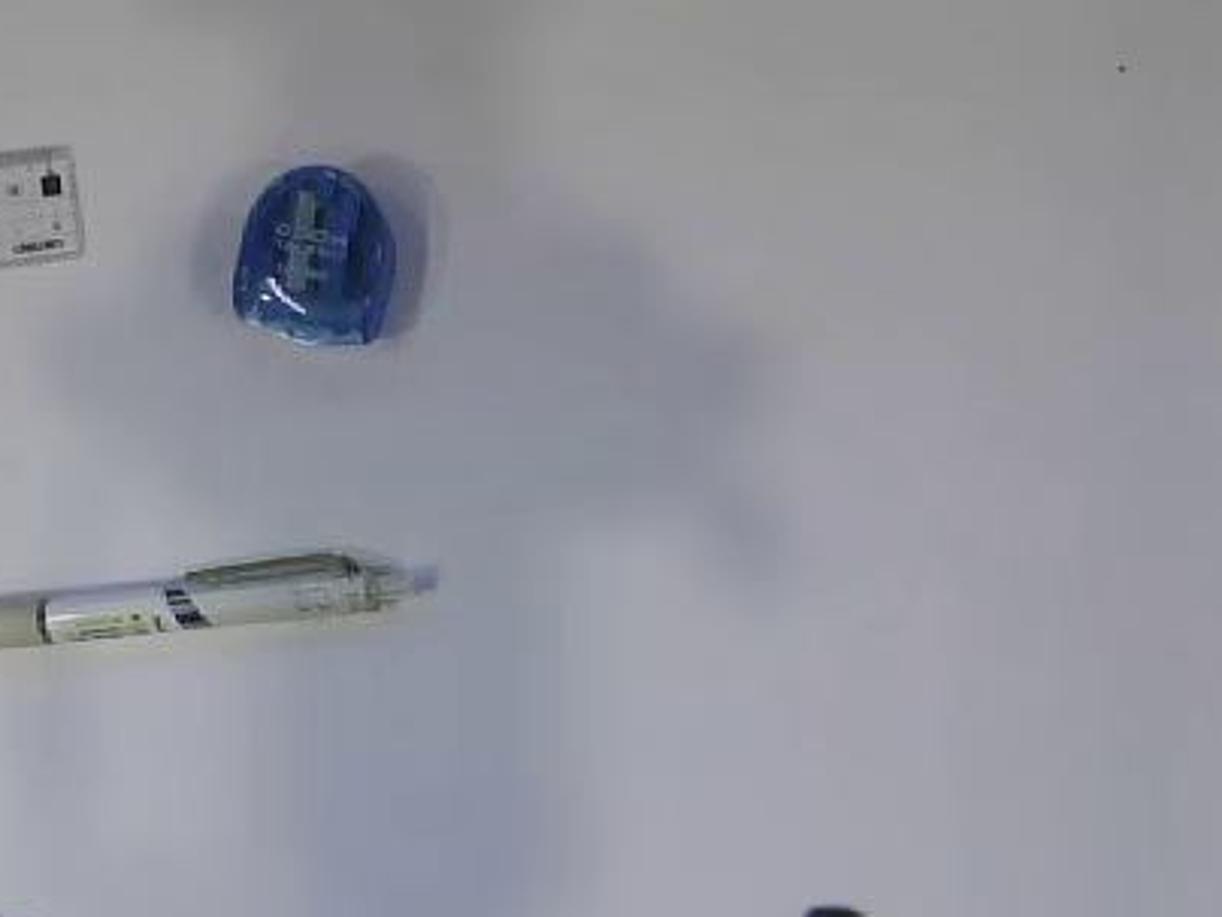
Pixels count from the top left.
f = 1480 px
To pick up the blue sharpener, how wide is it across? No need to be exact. The blue sharpener: about 4 cm.
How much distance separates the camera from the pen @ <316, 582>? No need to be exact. Looks like 36 cm.
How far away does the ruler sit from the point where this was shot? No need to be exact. 39 cm, roughly.
